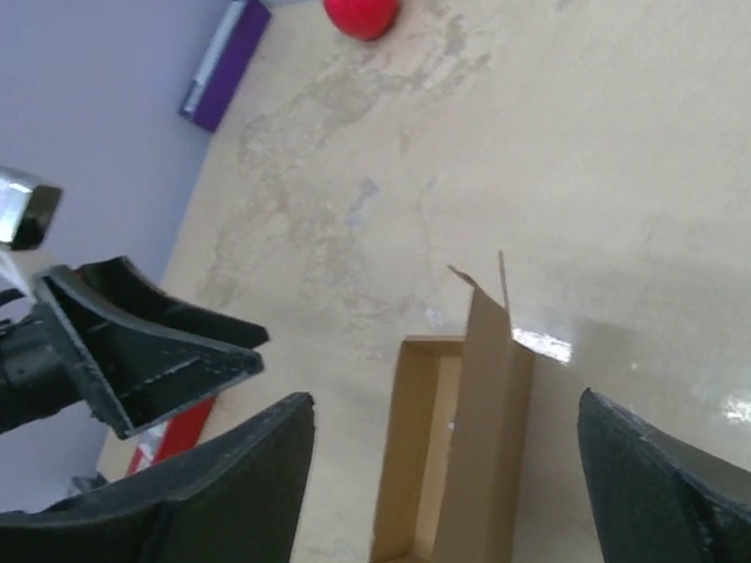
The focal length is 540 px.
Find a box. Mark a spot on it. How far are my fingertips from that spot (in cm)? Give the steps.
Where the fingertips would meet: at (445, 403), depth ≈ 14.9 cm
Box: at (419, 529), depth ≈ 44.4 cm
Forward = object depth - fingertip depth = 44.4 - 14.9 = 29.5 cm
Right of the fingertips ≈ -2.4 cm
Down from the fingertips ≈ 13.9 cm
Distance = sqrt(forward^2 + right^2 + down^2) = sqrt(29.5^2 + (-2.4)^2 + 13.9^2) = 32.7 cm
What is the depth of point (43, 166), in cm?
66.6
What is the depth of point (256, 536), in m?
0.103
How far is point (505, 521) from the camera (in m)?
0.388
